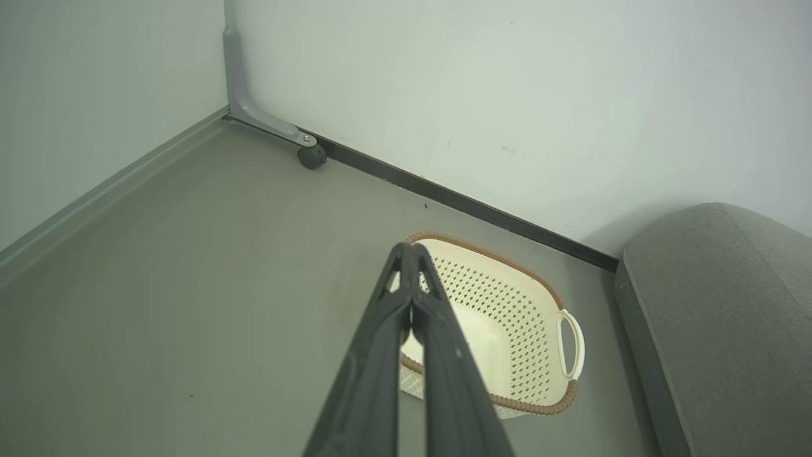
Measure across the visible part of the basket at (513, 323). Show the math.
Real size ≈ 26.5 cm
Opposite edges: (472, 243), (559, 411)
Size in the image = √((559 - 472)² + (411 - 243)²) = 189 px
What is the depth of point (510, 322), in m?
0.575
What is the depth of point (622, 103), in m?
0.552
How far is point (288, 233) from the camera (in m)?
0.592
